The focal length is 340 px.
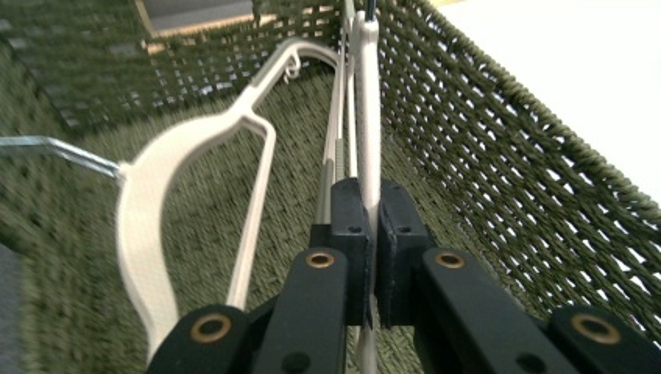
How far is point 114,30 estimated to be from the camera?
23.1cm

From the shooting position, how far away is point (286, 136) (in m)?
0.29

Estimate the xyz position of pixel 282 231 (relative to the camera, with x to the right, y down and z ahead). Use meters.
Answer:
(-0.035, 0.032, 0.247)

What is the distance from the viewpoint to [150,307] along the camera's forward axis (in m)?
0.15

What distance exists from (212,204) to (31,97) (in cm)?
13.4

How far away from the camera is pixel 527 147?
0.19m

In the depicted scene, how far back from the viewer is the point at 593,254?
6.97 inches

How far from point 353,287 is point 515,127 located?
16.1 centimetres

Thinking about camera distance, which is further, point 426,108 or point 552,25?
point 552,25

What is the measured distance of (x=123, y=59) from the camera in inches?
9.78

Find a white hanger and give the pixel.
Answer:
(367, 109)

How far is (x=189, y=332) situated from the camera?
2.17 inches

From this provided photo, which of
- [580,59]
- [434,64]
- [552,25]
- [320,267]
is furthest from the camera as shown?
[552,25]

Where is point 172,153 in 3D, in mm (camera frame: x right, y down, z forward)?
(-86, -18, 182)

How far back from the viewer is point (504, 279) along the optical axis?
0.784 feet

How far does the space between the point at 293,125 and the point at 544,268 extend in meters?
0.22

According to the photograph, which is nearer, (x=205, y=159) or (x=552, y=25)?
(x=205, y=159)

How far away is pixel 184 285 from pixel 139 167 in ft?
0.29
